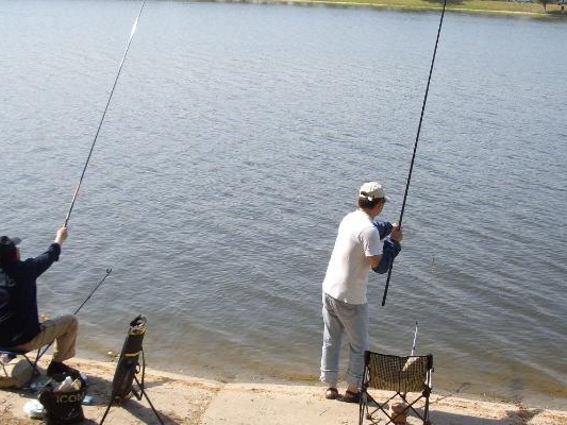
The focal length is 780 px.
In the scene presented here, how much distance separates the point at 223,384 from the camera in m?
7.83

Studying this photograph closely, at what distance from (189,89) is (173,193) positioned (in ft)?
37.9

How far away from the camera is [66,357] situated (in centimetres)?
688

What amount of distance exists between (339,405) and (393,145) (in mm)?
13134

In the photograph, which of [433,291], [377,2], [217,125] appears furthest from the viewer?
[377,2]

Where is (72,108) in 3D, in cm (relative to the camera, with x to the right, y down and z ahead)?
(-606, -298, 2235)

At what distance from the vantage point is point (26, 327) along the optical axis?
637cm

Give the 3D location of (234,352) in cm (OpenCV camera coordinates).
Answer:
(-59, 169, 943)

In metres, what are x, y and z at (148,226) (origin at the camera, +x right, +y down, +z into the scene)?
(-2.32, 0.25, 13.37)

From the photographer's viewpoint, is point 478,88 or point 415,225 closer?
point 415,225

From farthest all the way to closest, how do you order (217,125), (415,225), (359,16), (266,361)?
1. (359,16)
2. (217,125)
3. (415,225)
4. (266,361)

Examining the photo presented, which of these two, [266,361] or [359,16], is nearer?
[266,361]

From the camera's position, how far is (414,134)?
20447mm

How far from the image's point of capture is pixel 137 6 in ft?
204

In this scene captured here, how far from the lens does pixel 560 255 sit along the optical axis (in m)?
12.7

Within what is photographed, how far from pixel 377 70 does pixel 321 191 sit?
55.1 ft

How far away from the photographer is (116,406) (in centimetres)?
646

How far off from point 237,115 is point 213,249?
1048cm

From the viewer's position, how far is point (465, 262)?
12241 mm

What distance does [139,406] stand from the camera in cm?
651

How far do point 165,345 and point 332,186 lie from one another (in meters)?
7.07

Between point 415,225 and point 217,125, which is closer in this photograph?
point 415,225

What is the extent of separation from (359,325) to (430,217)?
8.09 metres
